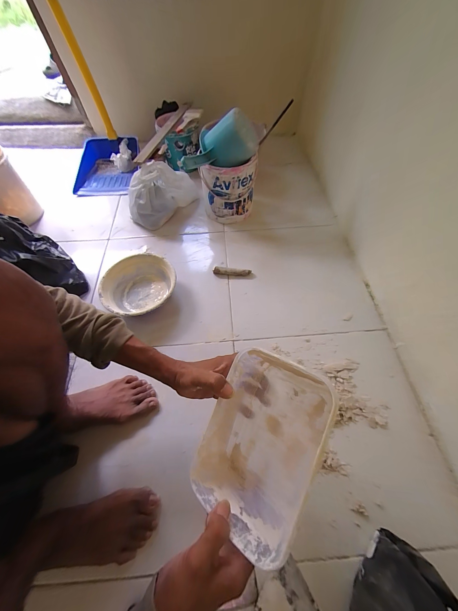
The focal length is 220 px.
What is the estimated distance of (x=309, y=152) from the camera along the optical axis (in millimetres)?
914

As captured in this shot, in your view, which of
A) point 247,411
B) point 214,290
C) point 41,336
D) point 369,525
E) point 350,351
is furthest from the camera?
point 214,290

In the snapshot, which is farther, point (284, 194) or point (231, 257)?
point (284, 194)

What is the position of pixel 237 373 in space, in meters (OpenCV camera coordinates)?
(0.012, 0.097, 0.313)

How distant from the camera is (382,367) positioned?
0.530 m

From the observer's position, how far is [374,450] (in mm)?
450

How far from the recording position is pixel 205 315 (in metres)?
0.606

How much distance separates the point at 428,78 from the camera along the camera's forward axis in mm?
631

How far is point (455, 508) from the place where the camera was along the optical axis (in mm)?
402

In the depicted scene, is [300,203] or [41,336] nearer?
[41,336]

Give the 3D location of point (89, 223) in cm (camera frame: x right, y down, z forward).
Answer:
(-80.5, -47.3, 127.2)

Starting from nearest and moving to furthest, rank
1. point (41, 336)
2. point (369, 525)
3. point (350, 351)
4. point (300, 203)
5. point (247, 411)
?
1. point (41, 336)
2. point (247, 411)
3. point (369, 525)
4. point (350, 351)
5. point (300, 203)

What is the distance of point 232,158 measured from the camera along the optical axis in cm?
64.2

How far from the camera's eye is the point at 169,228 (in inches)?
30.95

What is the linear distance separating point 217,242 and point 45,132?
3.701ft

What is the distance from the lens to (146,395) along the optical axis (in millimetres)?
495

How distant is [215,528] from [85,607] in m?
0.349

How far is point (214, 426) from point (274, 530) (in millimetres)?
129

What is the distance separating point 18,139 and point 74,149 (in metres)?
0.307

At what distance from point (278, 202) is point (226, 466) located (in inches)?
32.89

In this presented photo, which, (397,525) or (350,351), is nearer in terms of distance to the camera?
(397,525)

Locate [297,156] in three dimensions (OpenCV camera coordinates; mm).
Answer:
(295, -641, 946)

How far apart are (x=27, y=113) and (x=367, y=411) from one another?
186.1cm
